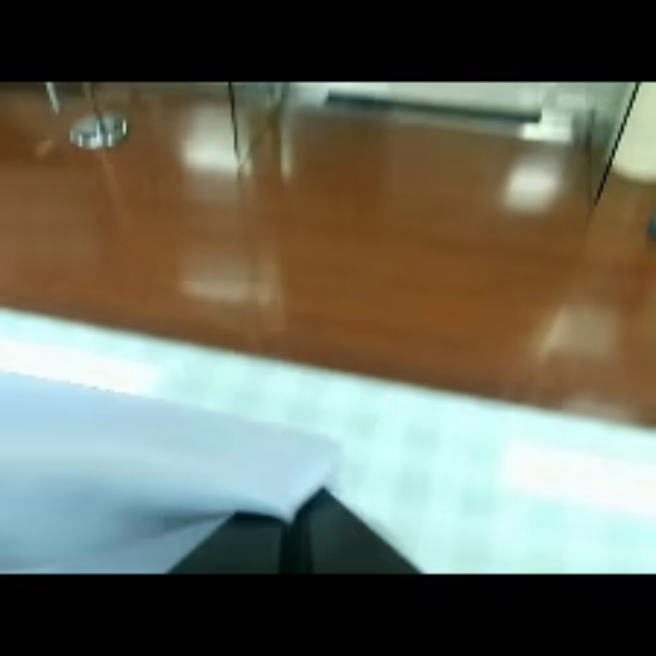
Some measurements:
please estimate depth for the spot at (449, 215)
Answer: Estimated at 114.5 cm.
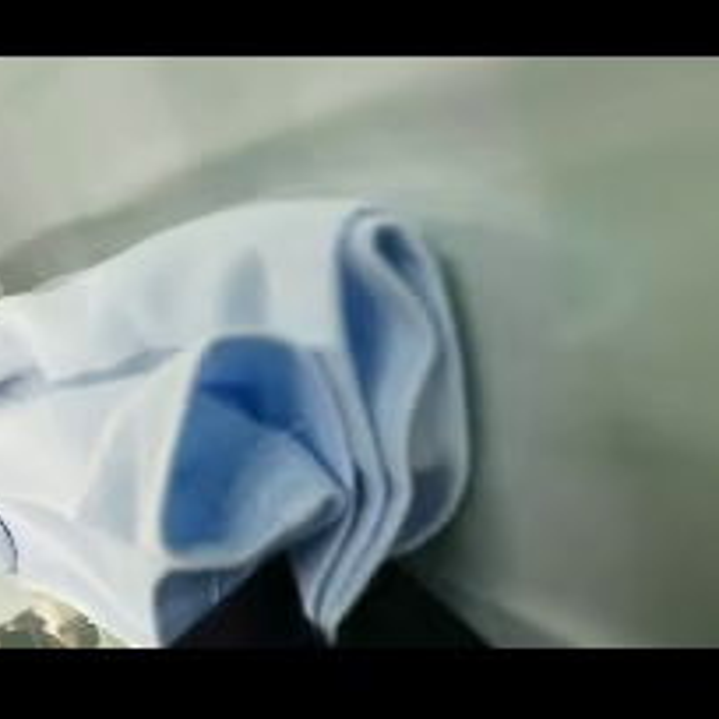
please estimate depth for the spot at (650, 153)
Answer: Estimated at 10.1 cm.
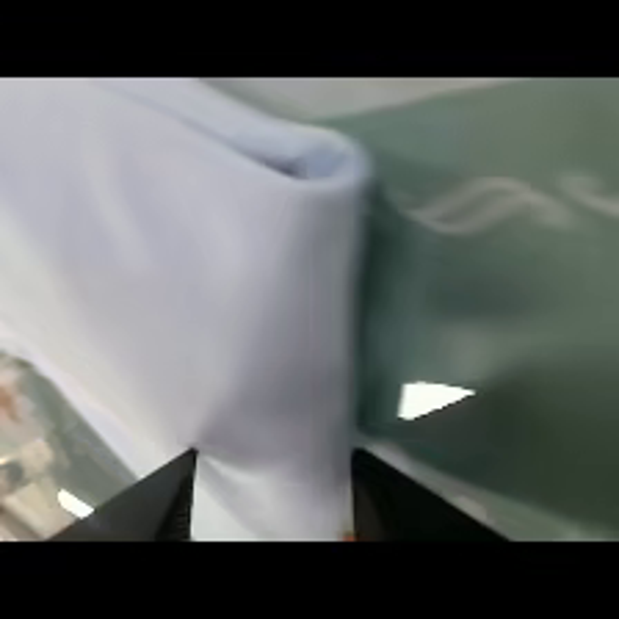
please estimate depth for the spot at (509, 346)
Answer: Estimated at 12.8 cm.
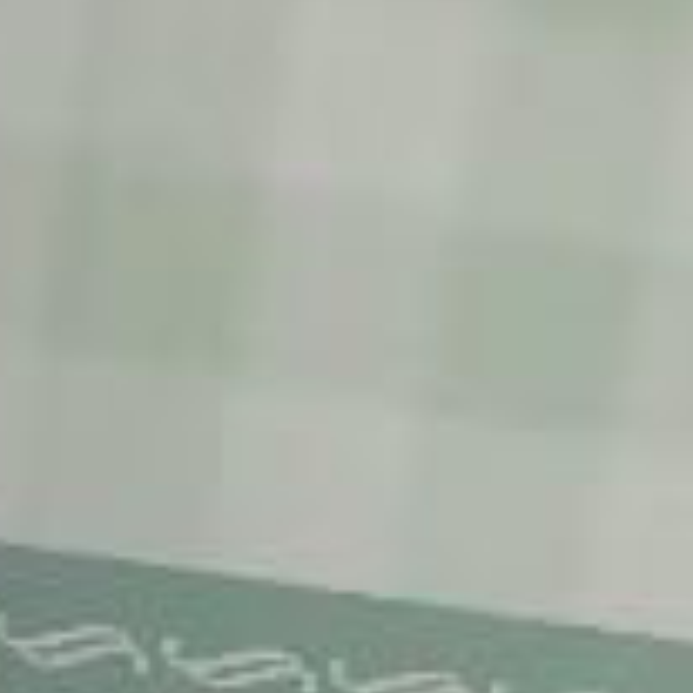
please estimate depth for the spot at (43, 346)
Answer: Estimated at 31.7 cm.
